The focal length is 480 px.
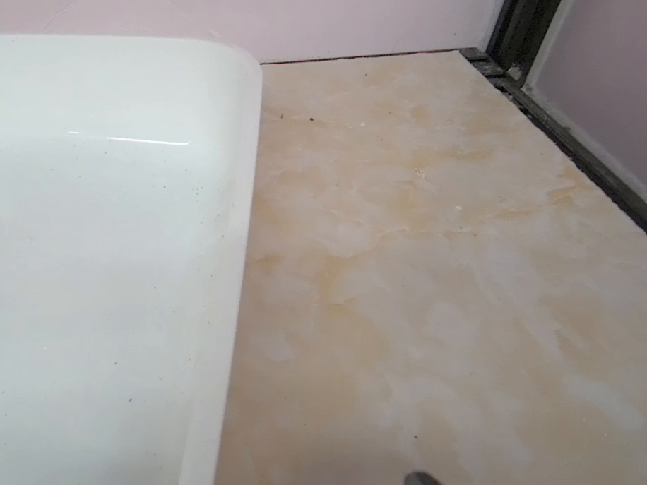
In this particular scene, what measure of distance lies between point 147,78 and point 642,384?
0.270 m

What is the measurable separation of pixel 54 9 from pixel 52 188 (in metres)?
0.207

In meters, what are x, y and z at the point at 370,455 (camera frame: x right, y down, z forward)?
(0.015, 0.075, 0.194)

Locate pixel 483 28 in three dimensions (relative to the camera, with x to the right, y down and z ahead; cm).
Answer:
(13.3, -18.1, 49.6)

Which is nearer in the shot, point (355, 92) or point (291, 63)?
point (355, 92)

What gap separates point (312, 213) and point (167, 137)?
10.3 cm

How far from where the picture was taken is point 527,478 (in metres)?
0.203

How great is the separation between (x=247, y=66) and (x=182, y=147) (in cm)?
6.9

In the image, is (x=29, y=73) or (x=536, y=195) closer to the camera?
(x=29, y=73)

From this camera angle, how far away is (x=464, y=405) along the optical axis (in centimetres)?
21.8

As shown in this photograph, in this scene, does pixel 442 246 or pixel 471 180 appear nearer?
pixel 442 246

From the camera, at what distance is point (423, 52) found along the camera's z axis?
0.499m

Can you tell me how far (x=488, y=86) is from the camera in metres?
0.424

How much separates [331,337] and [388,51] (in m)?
0.334

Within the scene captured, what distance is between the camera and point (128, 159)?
279 millimetres

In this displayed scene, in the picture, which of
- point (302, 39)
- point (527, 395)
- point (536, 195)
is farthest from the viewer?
point (302, 39)

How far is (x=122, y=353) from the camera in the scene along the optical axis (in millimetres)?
195

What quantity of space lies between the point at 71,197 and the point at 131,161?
0.045 m

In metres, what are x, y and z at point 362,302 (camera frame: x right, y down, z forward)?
(0.015, 0.027, 0.245)

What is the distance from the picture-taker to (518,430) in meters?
0.215

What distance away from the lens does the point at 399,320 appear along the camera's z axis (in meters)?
0.242

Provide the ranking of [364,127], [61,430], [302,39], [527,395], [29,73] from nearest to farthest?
1. [61,430]
2. [527,395]
3. [29,73]
4. [364,127]
5. [302,39]

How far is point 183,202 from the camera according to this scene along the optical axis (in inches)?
10.30
